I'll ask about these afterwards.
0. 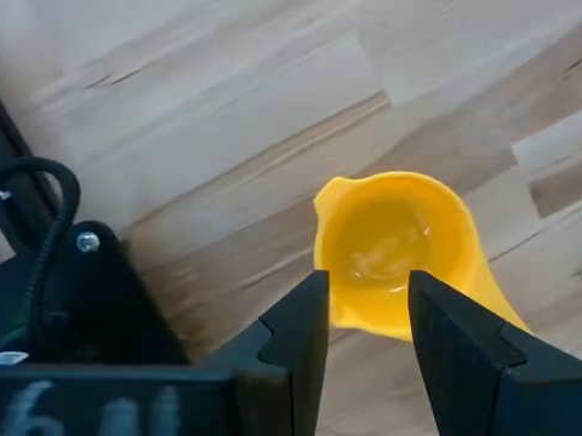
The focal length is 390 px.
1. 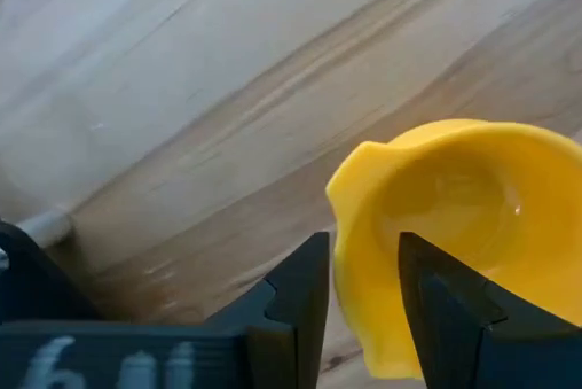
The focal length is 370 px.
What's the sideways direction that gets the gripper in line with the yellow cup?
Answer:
right
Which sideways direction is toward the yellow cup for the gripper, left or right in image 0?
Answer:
right
